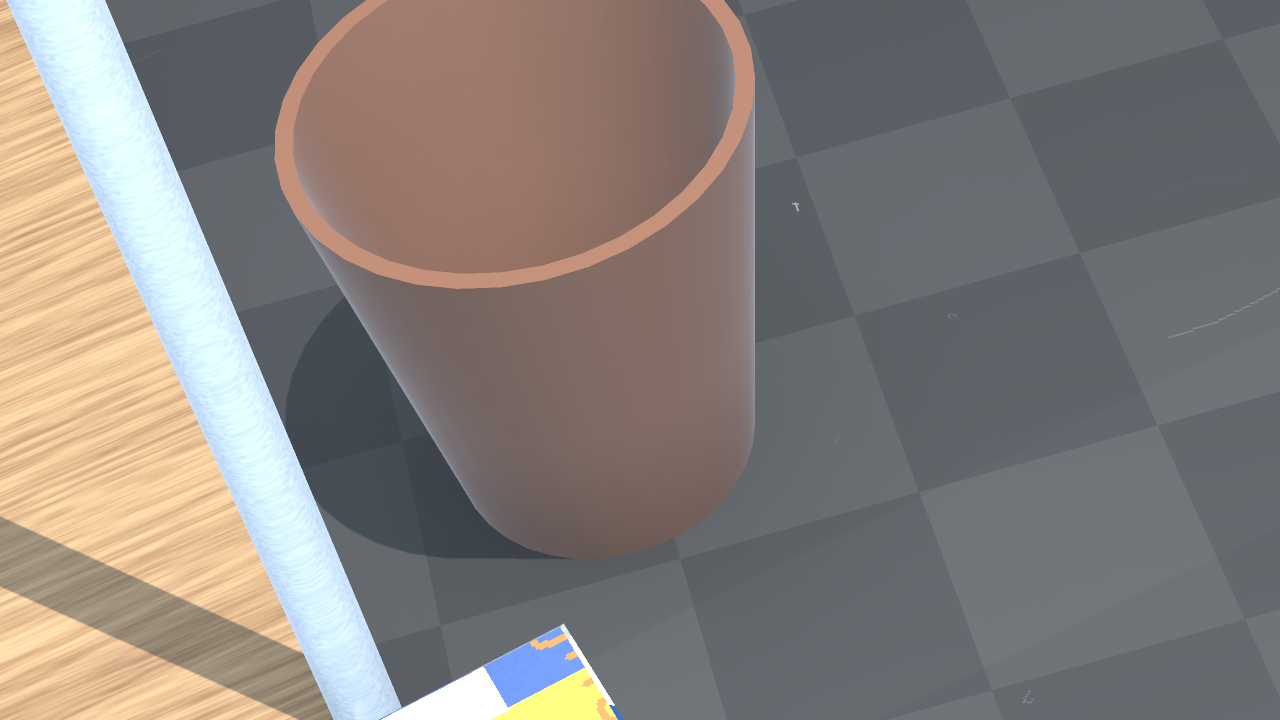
Does the cup at column 533, row 172 fall at a range of less than 1 meter from the camera? (Y/N)
Y.
Seen from the camera, which is farther off, point column 810, row 101 or point column 278, row 452?
Point column 810, row 101 sits farther back.
Distance of point column 361, row 126 from the lens? [metres]
The depth is 0.469 meters.
Estimate the distance between the camera and point column 143, row 6. [metres]
I'd say 0.605 meters.
Check whether the distance from the camera to point column 332, row 309 exceeds 1.3 meters. (Y/N)
N.
Camera distance of point column 495, row 246? [metres]
Point column 495, row 246 sits about 0.502 meters away.
